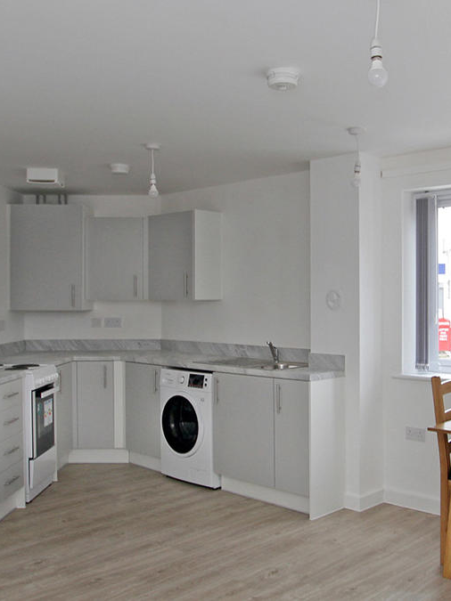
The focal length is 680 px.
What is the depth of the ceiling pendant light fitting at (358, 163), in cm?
412.3
